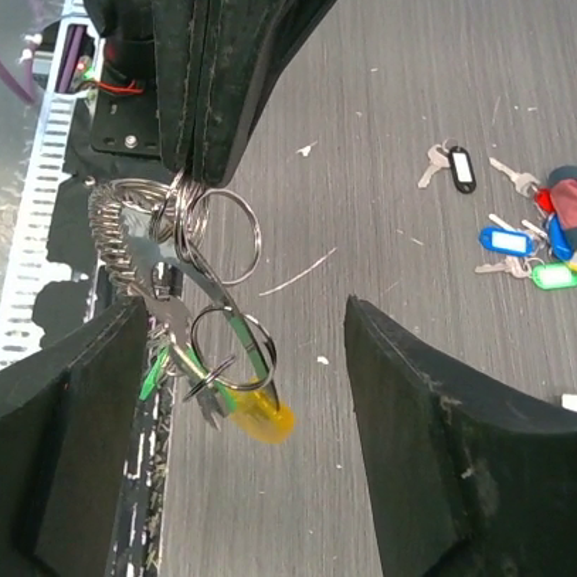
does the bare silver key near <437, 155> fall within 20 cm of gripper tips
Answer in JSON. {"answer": false}
